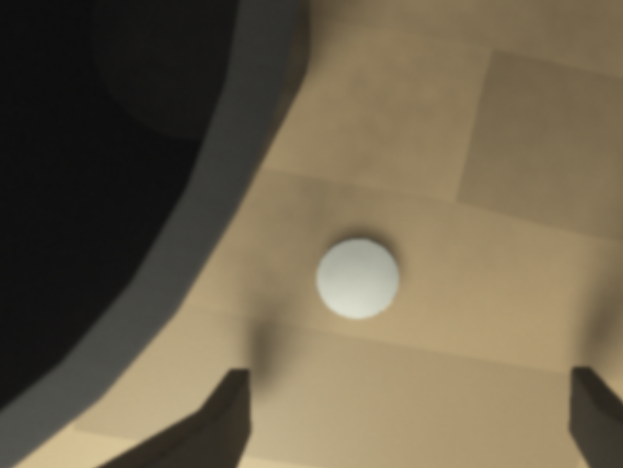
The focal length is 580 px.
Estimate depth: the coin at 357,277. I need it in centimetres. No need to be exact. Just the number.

15

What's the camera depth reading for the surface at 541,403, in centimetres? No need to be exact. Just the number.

16

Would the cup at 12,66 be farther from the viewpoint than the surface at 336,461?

No.

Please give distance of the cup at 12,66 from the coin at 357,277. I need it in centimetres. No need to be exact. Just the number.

9

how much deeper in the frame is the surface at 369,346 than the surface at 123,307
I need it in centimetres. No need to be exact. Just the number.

12

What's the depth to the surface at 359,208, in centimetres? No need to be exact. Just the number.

15

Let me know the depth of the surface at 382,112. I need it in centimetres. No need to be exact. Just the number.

14

